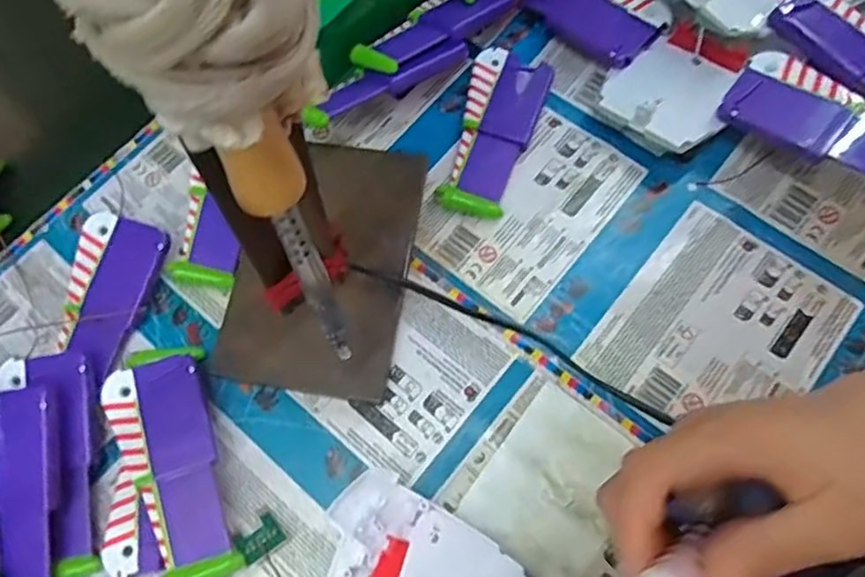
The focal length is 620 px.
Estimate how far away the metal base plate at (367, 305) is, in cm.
37.9
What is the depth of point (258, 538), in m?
0.322
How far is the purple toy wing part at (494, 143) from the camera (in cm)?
40.7
